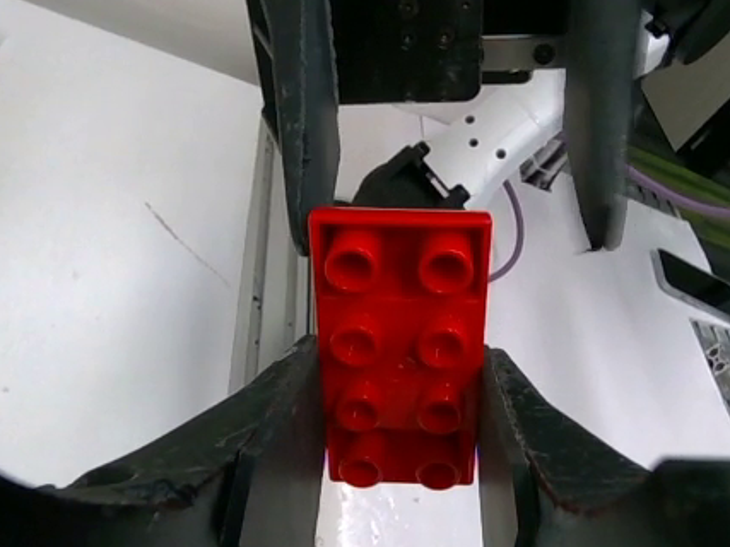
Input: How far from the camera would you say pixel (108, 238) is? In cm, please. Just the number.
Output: 53.7
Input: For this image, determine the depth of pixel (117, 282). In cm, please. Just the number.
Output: 51.7
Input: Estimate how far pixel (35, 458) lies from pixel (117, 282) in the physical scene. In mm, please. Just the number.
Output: 145
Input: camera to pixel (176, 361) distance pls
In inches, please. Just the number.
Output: 19.6
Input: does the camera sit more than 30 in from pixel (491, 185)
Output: No.
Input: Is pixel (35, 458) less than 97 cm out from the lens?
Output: Yes.
